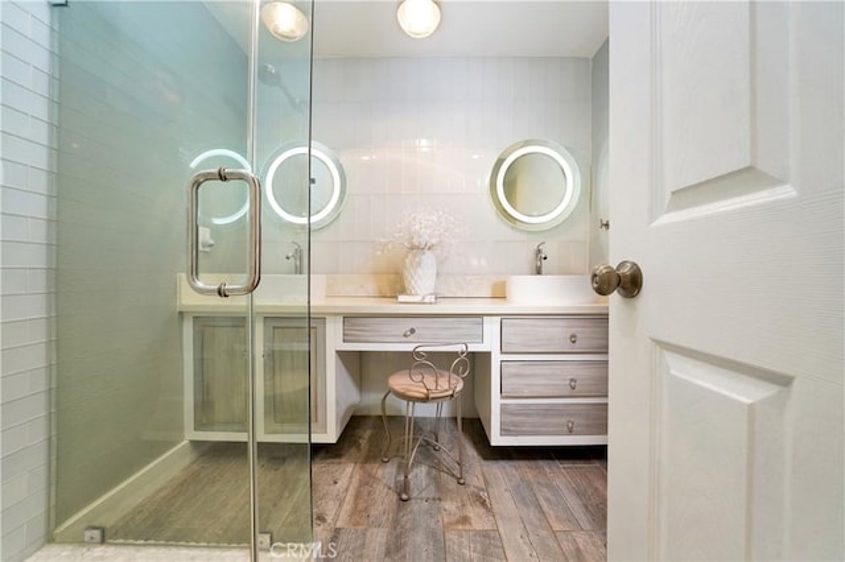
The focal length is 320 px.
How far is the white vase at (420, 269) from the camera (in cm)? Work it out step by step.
Edge pixels: (419, 249), (420, 296)
True size ≈ 27.4 cm
Size in pixels = √((420 - 419)² + (296 - 249)²) = 47 px
Distance from the camera = focal length × true size / size in pixels = 320 × 27.4 / 47 = 186.6 cm
